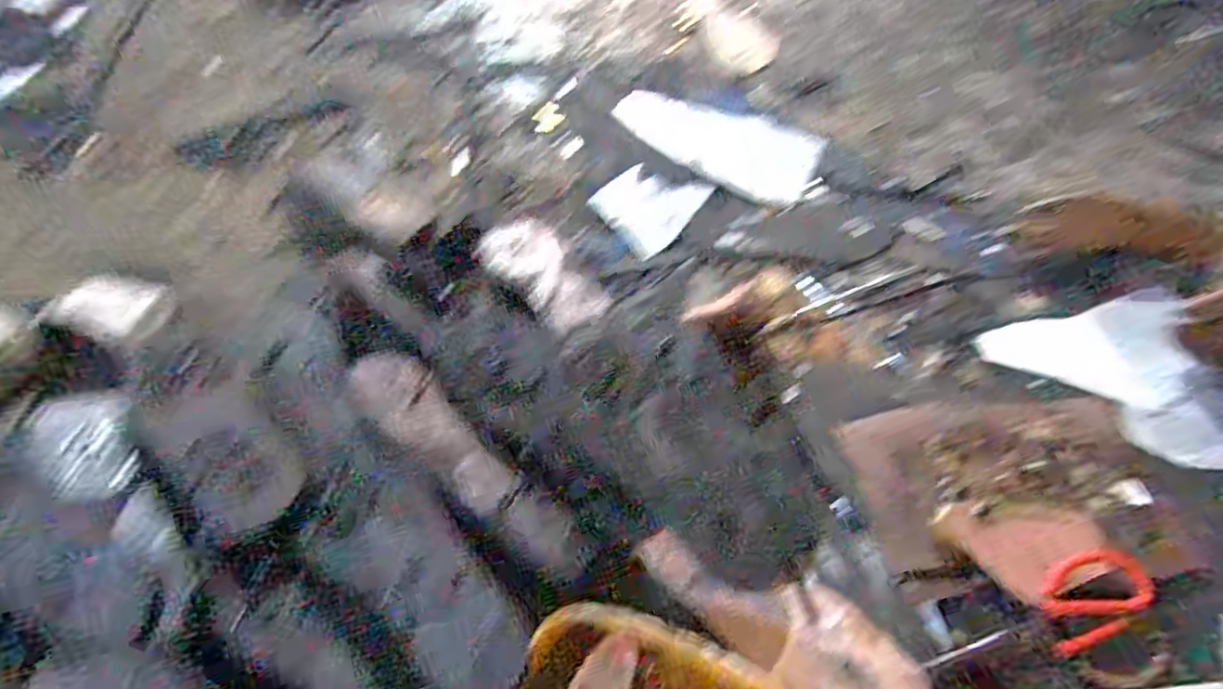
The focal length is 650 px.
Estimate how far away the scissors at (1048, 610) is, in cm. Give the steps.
Edges: (930, 669), (1138, 561)
True size across the line of sight: about 18.8 cm
Size in pixels = sqrt((1138 - 930)^2 + (669 - 561)^2) = 234 px
Distance from the camera = focal length * true size / size in pixels = 650 * 18.8 / 234 = 52.2 cm
